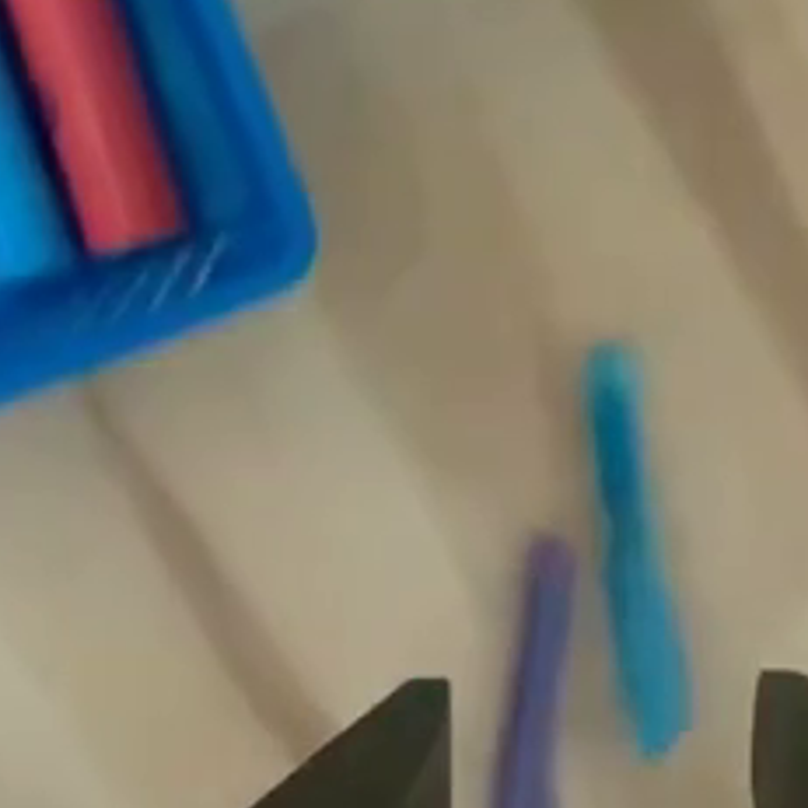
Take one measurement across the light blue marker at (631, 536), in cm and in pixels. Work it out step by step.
Physical size ≈ 8.9 cm
Endpoints: (602, 345), (664, 750)
Apparent size = √((664 - 602)² + (750 - 345)²) = 410 px
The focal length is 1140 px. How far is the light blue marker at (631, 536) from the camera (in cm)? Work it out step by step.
Depth = focal length · physical size / apparent size = 1140 · 8.9 / 410 = 24.7 cm
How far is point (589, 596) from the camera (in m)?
0.245
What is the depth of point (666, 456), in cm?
23.9
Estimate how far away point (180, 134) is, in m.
0.207
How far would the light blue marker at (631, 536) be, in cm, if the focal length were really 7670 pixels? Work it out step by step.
Depth = focal length · physical size / apparent size = 7670 · 8.9 / 410 = 166.5 cm
